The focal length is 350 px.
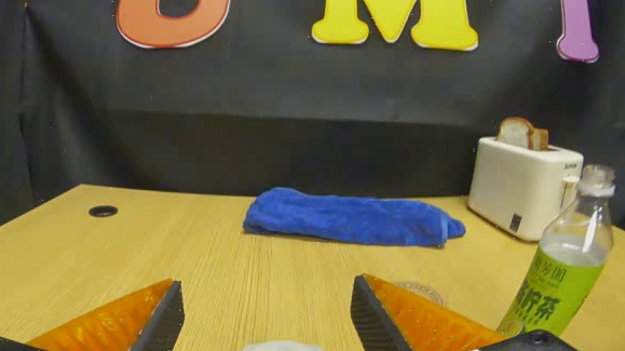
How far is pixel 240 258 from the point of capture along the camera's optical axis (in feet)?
1.412

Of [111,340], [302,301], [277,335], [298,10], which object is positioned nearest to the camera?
[111,340]

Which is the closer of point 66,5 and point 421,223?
point 421,223

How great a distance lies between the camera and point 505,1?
0.559 m

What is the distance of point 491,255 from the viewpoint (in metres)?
0.447

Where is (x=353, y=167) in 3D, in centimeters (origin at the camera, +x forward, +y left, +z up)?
(65.6, -7.9, 1.5)

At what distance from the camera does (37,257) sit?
12.92 inches

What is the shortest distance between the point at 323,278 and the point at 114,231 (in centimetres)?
31.3

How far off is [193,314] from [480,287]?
12.87 inches

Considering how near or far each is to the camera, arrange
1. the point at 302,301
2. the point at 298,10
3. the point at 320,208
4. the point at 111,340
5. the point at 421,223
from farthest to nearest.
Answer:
the point at 298,10 > the point at 320,208 > the point at 421,223 > the point at 302,301 > the point at 111,340

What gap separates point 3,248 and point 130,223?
0.214m

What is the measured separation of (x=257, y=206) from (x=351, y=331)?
29.7 centimetres

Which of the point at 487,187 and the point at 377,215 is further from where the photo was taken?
the point at 487,187

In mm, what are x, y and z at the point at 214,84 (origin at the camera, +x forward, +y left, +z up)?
(617, 186, 196)

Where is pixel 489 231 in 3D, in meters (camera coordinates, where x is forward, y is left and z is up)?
(0.530, -0.304, -0.113)

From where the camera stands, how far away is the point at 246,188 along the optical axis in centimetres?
66.9

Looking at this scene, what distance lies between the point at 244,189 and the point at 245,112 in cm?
17.1

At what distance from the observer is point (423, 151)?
0.645 metres

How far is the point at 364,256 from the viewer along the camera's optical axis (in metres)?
0.457

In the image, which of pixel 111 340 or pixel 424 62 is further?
pixel 424 62

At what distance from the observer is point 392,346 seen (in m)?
0.100

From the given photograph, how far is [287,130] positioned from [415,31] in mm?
330

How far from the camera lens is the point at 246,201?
64.5 centimetres
